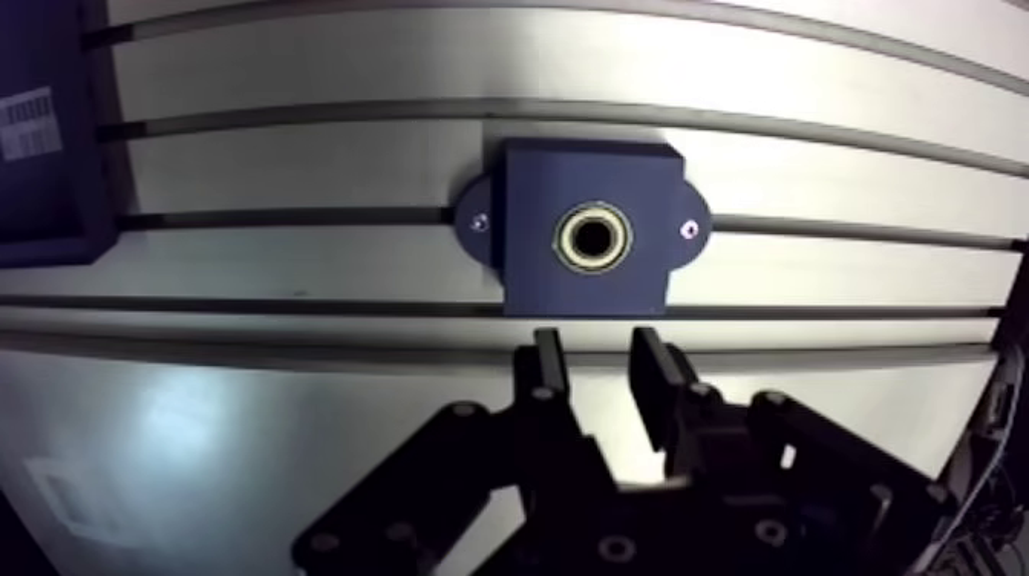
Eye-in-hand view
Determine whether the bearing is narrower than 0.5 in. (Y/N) N
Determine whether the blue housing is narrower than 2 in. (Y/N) N
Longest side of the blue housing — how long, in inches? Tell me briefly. Maybe 4.7 in.
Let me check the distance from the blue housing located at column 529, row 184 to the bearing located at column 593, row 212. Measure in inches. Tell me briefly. Looks like 1.1 in.
